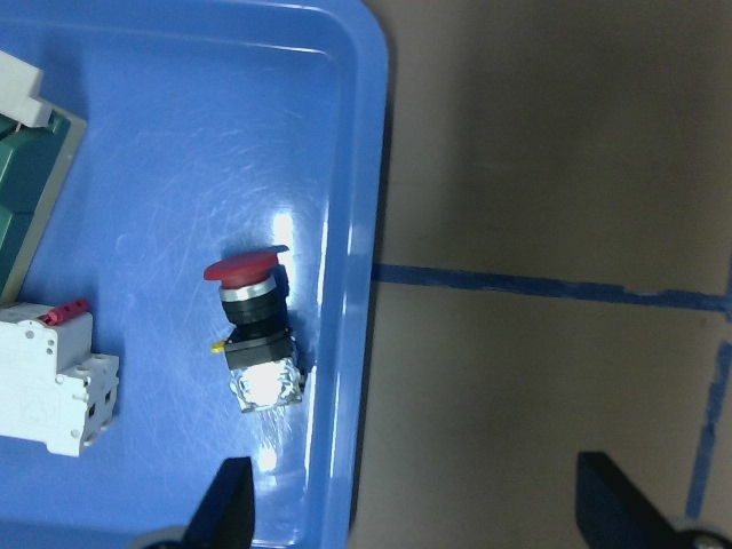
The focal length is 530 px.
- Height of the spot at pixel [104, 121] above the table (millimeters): 0
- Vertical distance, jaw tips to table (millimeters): 144
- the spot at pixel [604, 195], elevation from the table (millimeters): 0
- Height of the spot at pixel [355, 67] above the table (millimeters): 29
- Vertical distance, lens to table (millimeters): 292
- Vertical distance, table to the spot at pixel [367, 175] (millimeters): 31
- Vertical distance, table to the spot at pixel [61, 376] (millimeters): 35
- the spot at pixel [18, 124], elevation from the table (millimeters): 38
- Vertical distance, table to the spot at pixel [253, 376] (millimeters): 30
